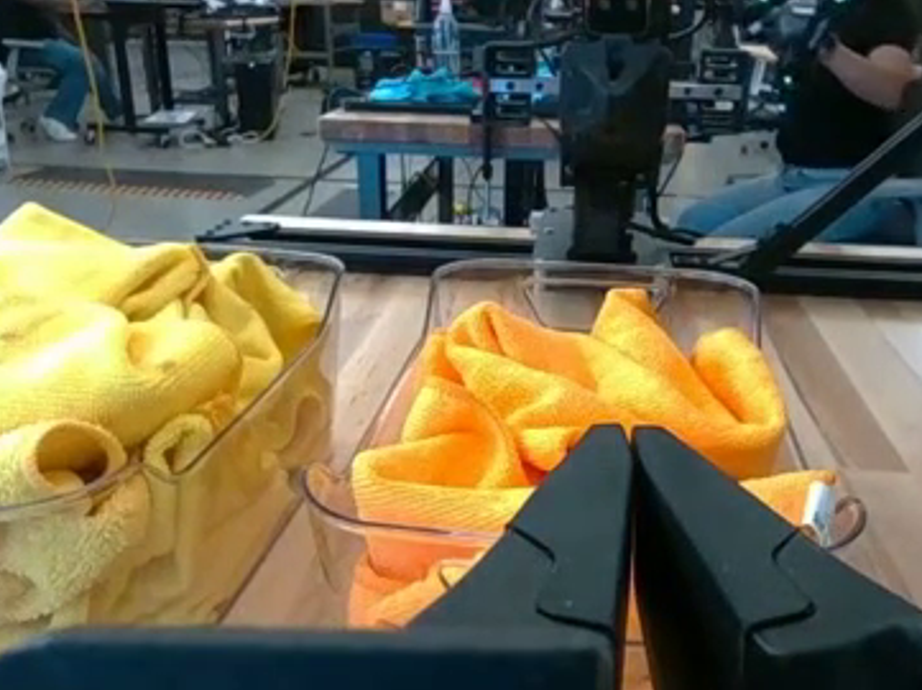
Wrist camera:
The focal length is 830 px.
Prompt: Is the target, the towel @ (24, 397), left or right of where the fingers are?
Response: With the gripper as reference, the towel @ (24, 397) sits to the left.

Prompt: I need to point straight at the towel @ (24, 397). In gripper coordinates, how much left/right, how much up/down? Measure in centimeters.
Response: The alignment correction needed for the towel @ (24, 397) in the gripper's own frame is 18.2 centimeters to the left and 5.6 centimeters down.

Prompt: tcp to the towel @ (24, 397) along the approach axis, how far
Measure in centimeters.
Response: In the pointing direction, the distance still to close between the jaws and the towel @ (24, 397) is 14.2 centimeters.

